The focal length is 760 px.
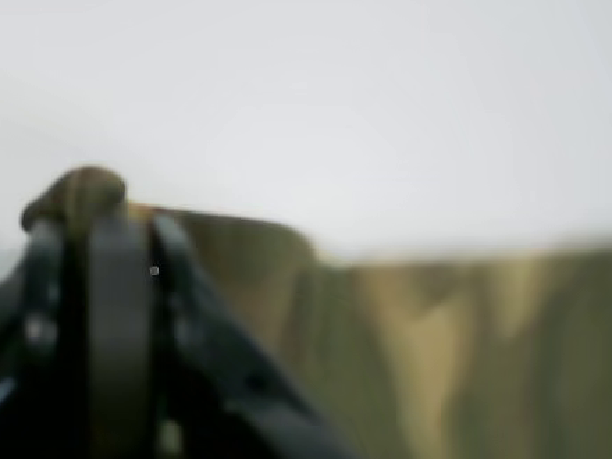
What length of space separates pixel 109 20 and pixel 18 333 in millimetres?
83

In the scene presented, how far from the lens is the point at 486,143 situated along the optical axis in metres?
0.171

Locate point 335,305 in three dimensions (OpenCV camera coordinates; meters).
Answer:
(0.005, 0.015, 0.150)

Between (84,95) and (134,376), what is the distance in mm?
72

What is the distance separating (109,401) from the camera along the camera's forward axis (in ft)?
0.311

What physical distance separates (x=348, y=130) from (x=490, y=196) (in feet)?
0.105

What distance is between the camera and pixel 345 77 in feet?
0.536

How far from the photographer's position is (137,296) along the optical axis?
0.328ft

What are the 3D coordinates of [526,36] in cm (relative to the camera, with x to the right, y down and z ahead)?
(4.2, -3.9, 17.7)

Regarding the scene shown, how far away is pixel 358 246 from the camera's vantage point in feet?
0.514

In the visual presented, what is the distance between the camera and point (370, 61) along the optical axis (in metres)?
0.165

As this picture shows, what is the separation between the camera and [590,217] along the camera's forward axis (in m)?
0.175

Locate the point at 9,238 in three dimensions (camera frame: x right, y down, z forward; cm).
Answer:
(-5.7, 0.1, 13.8)

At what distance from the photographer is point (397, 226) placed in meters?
0.161

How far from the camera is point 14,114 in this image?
142mm

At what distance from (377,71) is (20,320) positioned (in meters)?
0.100

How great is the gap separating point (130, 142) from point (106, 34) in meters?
0.022

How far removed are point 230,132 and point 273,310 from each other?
37 mm
